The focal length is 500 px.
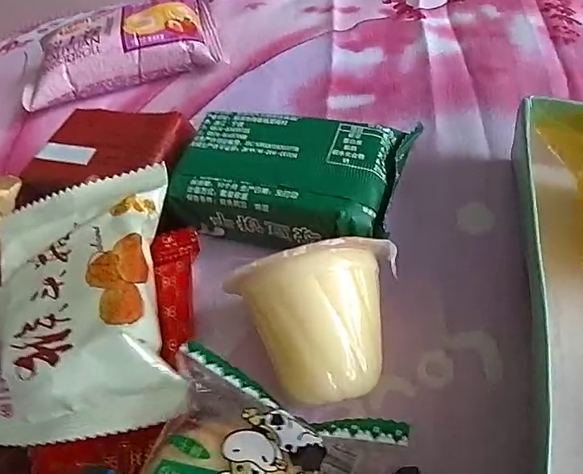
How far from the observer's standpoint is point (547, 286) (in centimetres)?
14.0

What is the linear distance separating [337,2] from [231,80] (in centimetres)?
9.3

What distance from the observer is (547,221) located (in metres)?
0.15

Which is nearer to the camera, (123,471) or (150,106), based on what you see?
(123,471)

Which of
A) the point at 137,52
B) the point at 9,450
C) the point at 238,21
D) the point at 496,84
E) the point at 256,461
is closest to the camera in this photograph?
the point at 256,461

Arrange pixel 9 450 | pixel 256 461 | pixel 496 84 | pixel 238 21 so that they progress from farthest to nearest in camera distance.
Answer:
pixel 238 21 > pixel 496 84 > pixel 9 450 > pixel 256 461

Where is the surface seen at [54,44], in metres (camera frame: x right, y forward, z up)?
(-0.122, 0.232, 0.110)

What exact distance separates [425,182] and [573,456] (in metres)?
0.10

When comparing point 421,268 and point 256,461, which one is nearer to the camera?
point 256,461

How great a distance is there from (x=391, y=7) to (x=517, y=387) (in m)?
0.22

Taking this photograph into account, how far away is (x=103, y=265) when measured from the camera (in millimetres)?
135

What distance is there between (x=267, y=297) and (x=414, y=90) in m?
0.13

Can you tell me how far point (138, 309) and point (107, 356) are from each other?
0.01m

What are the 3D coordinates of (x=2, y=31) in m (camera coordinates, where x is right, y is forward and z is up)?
(-0.268, 0.397, 0.217)

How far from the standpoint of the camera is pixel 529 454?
4.43 inches

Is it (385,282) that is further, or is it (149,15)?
(149,15)

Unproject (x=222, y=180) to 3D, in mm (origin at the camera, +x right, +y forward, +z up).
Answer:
(-22, 157, 18)

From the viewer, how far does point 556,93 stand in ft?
0.65

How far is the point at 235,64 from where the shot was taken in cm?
23.9

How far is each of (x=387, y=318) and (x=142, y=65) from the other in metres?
0.17

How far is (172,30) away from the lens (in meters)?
0.23

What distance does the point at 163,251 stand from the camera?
15.8cm

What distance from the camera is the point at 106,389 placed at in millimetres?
116
